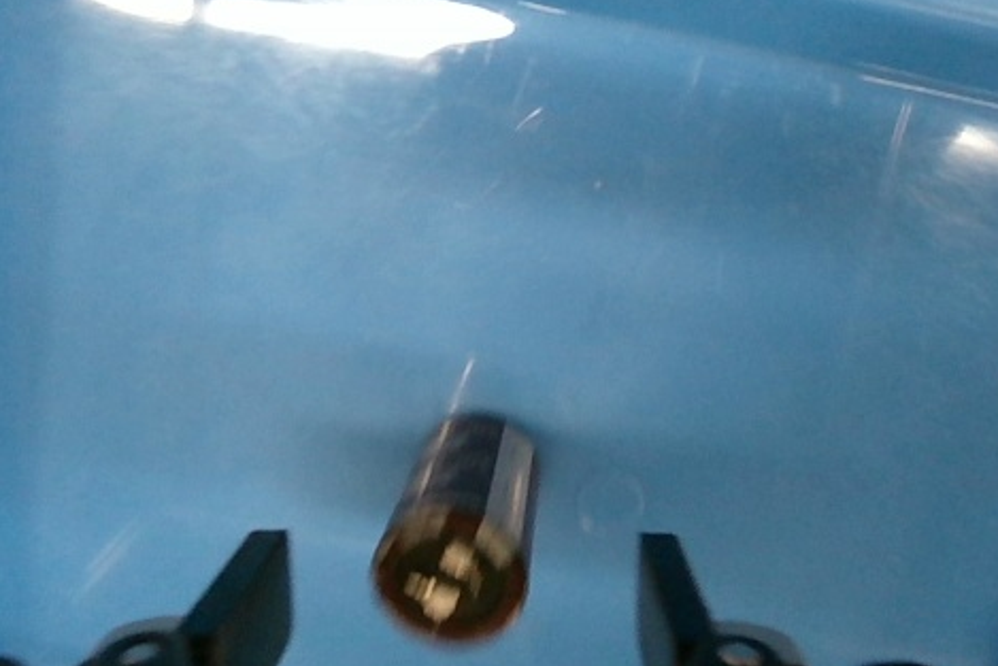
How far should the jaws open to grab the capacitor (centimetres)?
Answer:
Best guess: 2.8 centimetres.
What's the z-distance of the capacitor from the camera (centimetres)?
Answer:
I'd say 15.0 centimetres.
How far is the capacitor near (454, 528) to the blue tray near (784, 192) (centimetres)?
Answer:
Approximately 9.8 centimetres.
